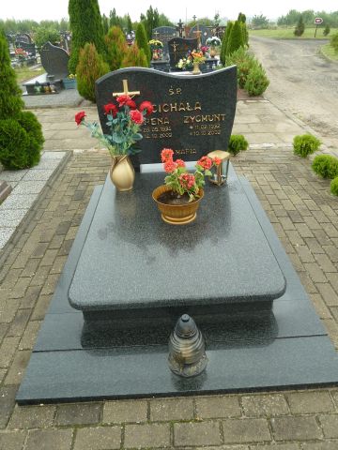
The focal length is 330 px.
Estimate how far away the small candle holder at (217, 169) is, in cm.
259.7
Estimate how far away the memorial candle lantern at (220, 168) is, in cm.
259.7
